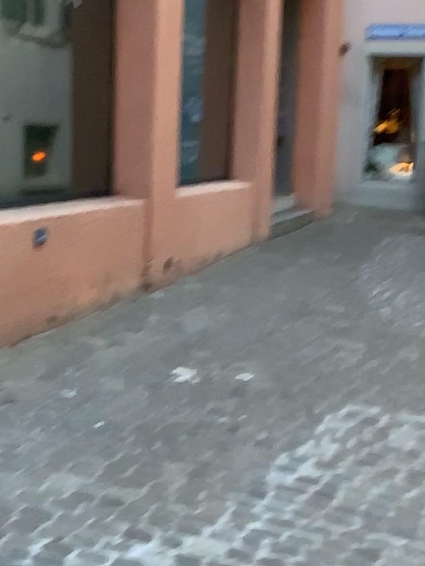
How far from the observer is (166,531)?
296 centimetres

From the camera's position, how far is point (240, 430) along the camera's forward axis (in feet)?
12.9

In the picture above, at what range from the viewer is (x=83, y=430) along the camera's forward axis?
3720 mm

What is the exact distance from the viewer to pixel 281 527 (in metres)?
3.10

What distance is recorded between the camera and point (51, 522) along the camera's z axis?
9.55 feet
